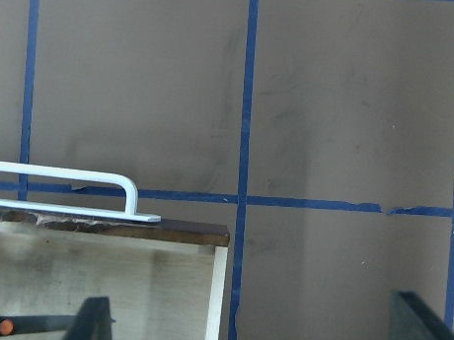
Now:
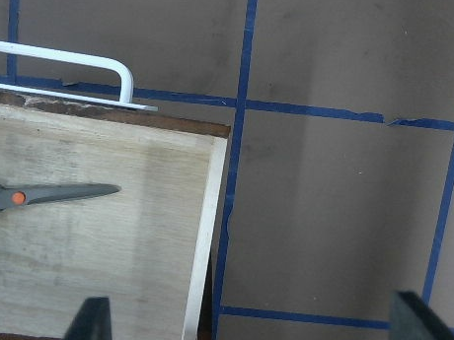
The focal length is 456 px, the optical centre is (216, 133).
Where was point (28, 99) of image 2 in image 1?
[39, 217]
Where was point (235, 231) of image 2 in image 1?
[242, 327]
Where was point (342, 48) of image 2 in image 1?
[335, 143]
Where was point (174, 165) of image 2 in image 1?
[178, 270]
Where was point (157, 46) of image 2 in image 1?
[160, 149]
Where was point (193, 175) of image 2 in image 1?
[197, 280]
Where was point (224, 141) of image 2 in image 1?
[225, 248]
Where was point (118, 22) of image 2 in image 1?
[124, 128]
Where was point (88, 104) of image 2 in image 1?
[95, 221]
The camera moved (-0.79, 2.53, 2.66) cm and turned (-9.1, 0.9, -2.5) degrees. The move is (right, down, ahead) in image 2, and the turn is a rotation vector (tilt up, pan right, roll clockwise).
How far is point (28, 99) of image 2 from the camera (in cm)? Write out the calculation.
Same point in image 1: (39, 217)
Lens distortion: small
Corrected for the turn = (39, 217) rotated by (9.1, -0.9, 2.5) degrees = (32, 136)
Disparity in y = 136 - 99 = 37 px
Pixels from centre = 136 - 133 = 3 px
Depth = (focal length * move down - pixels from centre * move ahead) / disparity = (456 * 2.53 - 3 * 2.66) / 37 = (1153.68 - 7.98) / 37 = 1145.7 / 37 = 31.0 cm
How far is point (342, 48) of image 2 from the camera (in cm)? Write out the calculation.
Same point in image 1: (335, 143)
Lens distortion: small
Corrected for the turn = (335, 143) rotated by (9.1, -0.9, 2.5) degrees = (329, 75)
Disparity in y = 75 - 48 = 27 px
Pixels from centre = 75 - 133 = -58 px
Depth = (focal length * move down - pixels from centre * move ahead) / disparity = (456 * 2.53 - (-58) * 2.66) / 27 = (1153.68 - (-154.28)) / 27 = 1307.96 / 27 = 48.4 cm
